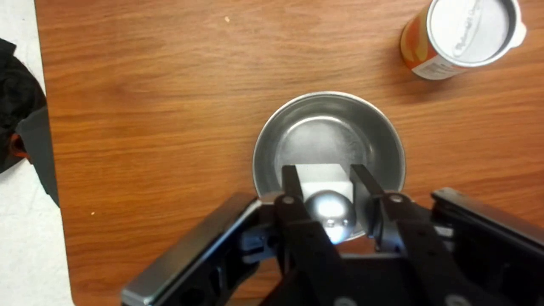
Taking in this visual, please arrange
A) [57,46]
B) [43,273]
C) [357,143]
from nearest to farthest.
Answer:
[357,143], [57,46], [43,273]

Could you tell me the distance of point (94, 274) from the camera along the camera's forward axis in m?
0.325

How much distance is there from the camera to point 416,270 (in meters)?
0.081

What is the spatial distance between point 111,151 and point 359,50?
267 millimetres

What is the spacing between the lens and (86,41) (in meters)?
0.313

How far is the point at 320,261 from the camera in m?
0.086

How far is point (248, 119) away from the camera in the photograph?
1.017 feet

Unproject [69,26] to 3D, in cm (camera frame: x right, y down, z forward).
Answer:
(-20.3, -12.8, 31.3)

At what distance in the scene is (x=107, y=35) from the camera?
31.2 centimetres

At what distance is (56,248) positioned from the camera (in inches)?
43.59

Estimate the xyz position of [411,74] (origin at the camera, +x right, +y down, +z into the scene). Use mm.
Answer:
(135, -77, 302)

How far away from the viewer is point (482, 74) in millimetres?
299

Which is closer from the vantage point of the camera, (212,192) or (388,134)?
(388,134)

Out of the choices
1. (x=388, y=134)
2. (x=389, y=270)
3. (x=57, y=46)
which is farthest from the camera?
(x=57, y=46)

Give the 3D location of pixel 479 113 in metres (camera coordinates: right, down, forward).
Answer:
(0.200, -0.039, 0.301)

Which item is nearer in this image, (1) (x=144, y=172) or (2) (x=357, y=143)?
(2) (x=357, y=143)

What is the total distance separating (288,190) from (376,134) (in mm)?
160

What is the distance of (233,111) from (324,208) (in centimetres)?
20.4

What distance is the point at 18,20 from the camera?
106.3 cm

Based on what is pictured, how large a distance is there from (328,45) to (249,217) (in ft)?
0.786

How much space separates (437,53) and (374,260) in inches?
8.22

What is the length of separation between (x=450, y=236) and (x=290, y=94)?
0.731 ft
